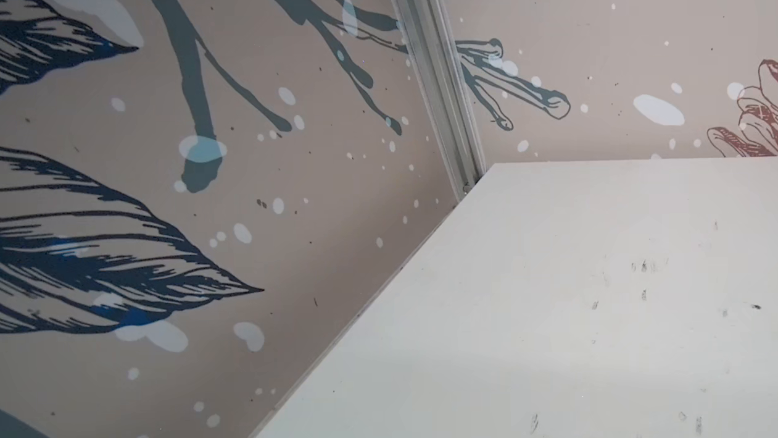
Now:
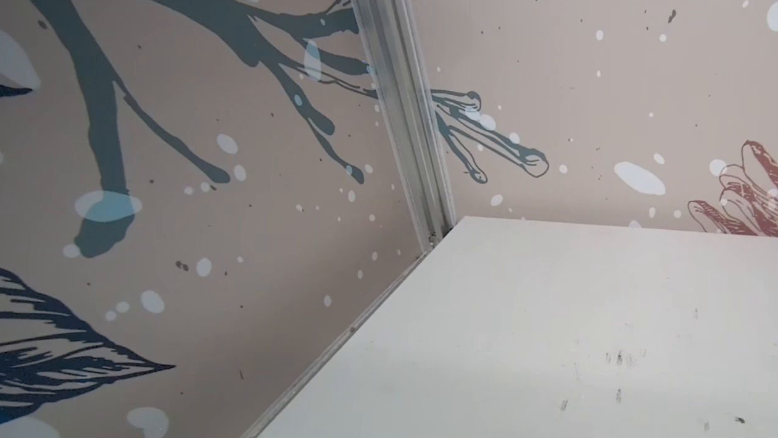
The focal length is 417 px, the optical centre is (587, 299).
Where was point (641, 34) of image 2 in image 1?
out of view
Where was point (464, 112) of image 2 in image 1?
[488, 60]
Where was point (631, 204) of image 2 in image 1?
[651, 137]
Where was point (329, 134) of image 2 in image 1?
[369, 87]
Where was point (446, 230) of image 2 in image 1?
[476, 179]
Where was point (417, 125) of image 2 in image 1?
[445, 78]
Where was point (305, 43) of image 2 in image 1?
[342, 1]
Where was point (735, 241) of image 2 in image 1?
[755, 165]
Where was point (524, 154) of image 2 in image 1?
[546, 97]
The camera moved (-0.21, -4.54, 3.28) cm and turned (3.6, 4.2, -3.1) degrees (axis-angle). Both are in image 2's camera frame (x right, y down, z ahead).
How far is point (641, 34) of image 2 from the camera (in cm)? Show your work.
Match in image 1: out of view, so can't triangulate
Depth by eye ≈ 42.4 cm
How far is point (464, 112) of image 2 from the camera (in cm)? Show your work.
Match in image 1: (488, 60)
Lens distortion: small, but non-square pixels can throw off triangulation
Depth by eye ≈ 49.7 cm
